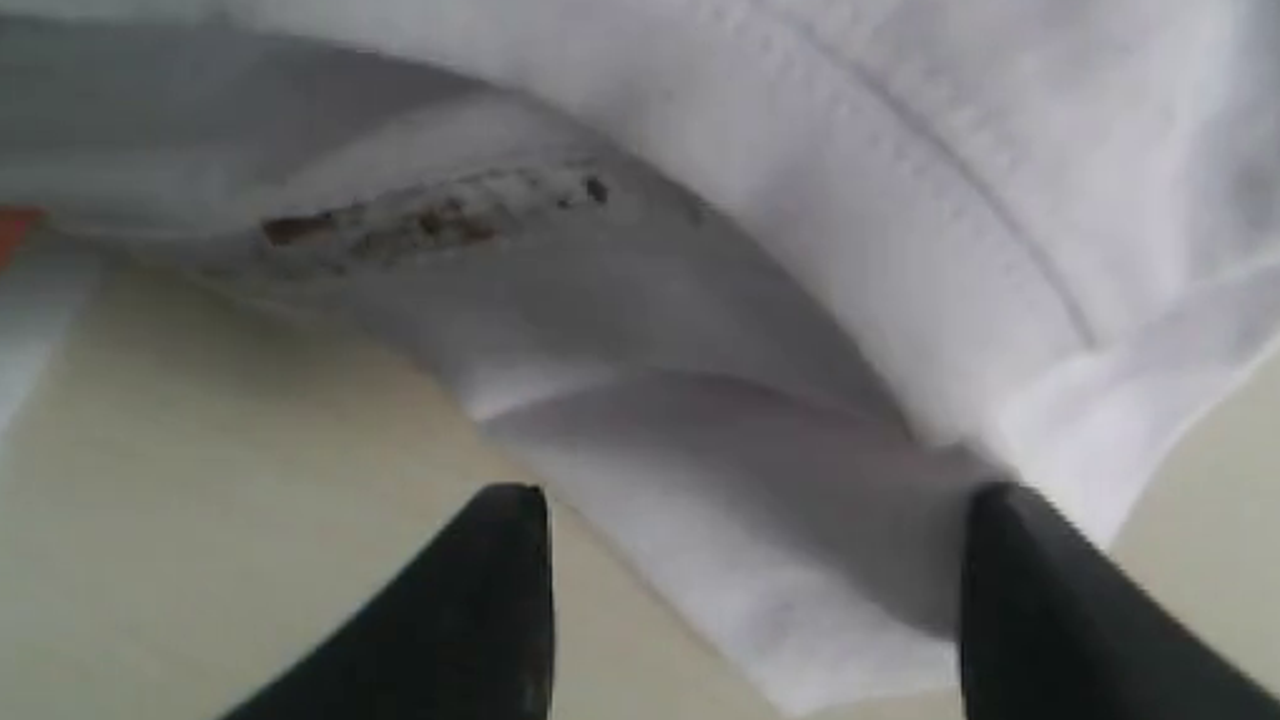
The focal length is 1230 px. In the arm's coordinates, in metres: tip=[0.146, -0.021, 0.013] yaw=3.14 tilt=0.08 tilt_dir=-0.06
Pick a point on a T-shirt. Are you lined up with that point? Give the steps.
T-shirt: at (806, 558)
Where the gripper would land: (779, 474)
Gap right in the picture ≈ 0.003 m
Gap up in the picture ≈ -0.012 m
Picture right, in the arm's axes = (cos(yaw), sin(yaw)) = (cos(3.14), sin(3.14)) = (-1.000, 0.002)
Picture up, in the arm's axes = (-sin(yaw), cos(yaw)) = (-0.002, -1.000)
Move = gap right × picture right + gap up × picture up = 0.003 × (-1.000, 0.002) + (-0.012) × (-0.002, -1.000) = (-0.003, 0.012) m
Goal = tip + move = (0.146, -0.021) + (-0.003, 0.012) = (0.143, -0.009) m
Length of the move = √((-0.003)² + 0.012²) = 0.012 m
Lined up (within 0.02 m)? 0.012 < 0.02, so yes
